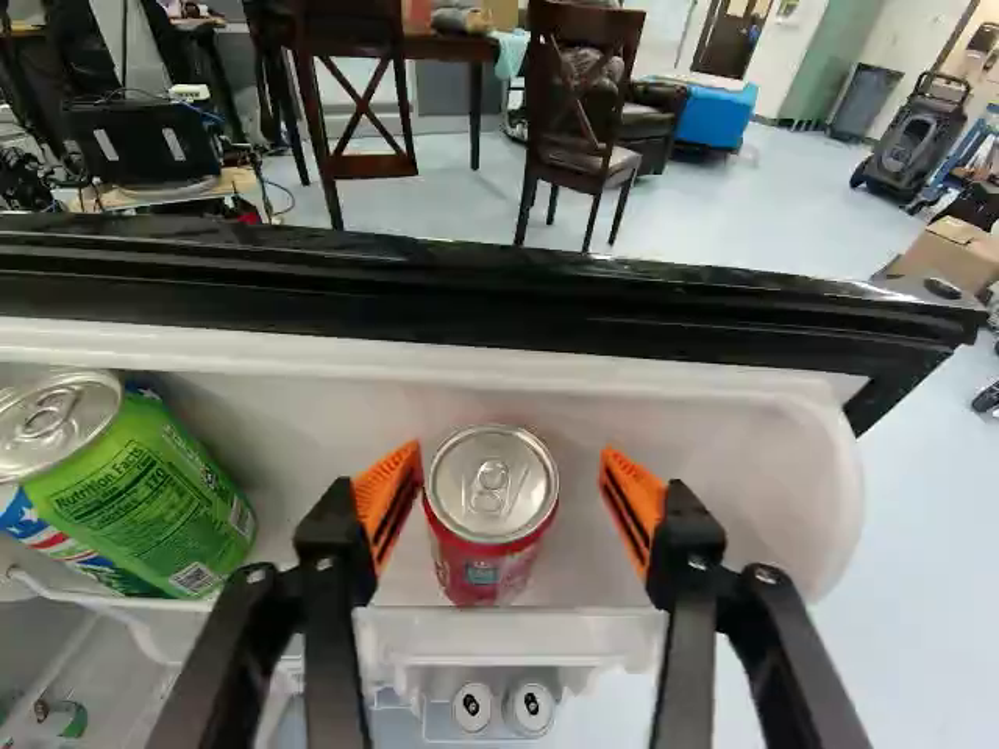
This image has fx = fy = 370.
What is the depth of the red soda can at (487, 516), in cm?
14.3
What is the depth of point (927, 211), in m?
3.162
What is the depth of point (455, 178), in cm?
251.6
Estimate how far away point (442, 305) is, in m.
0.131
